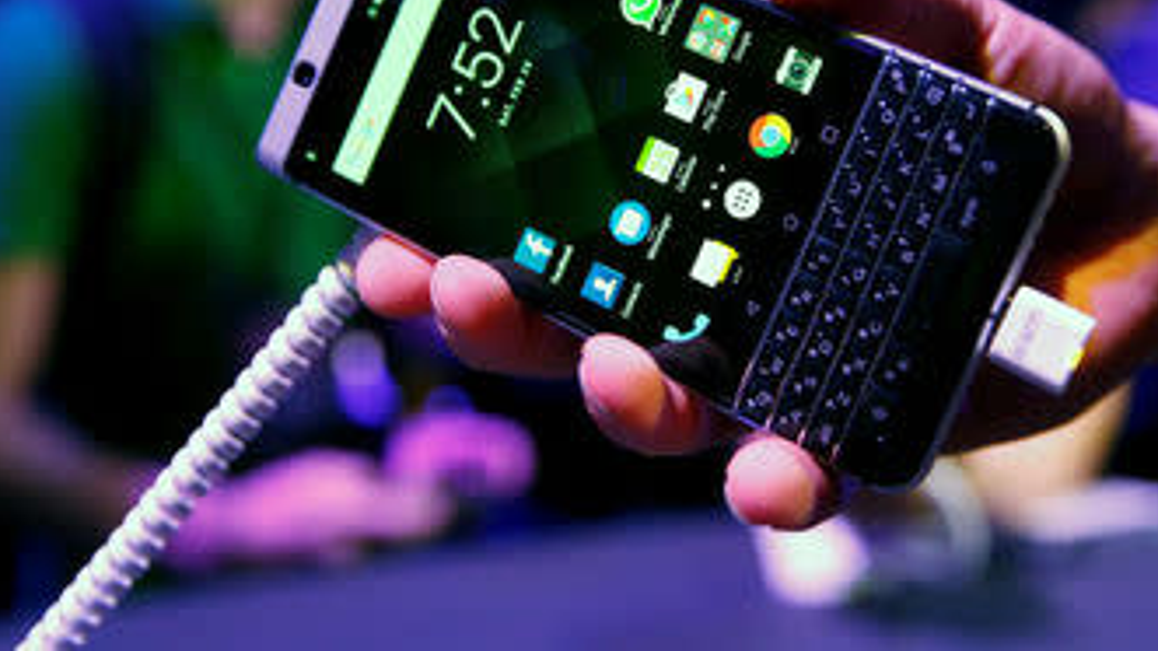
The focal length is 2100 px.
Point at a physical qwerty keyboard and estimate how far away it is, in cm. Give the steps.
Location: (890, 278)
Endpoints: (827, 456), (960, 82)
Size in pixels = √((960 - 827)² + (456 - 82)²) = 397 px
Physical size ≈ 7.3 cm
Depth = focal length · physical size / size in pixels = 2100 · 7.3 / 397 = 38.6 cm
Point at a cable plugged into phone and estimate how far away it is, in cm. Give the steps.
Location: (1040, 341)
Endpoints: (1019, 288), (1061, 390)
Size in pixels = √((1061 - 1019)² + (390 - 288)²) = 110 px
Physical size ≈ 2.0 cm
Depth = focal length · physical size / size in pixels = 2100 · 2.0 / 110 = 38.2 cm
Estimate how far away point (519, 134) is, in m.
0.40
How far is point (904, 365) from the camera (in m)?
0.38
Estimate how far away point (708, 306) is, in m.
0.40
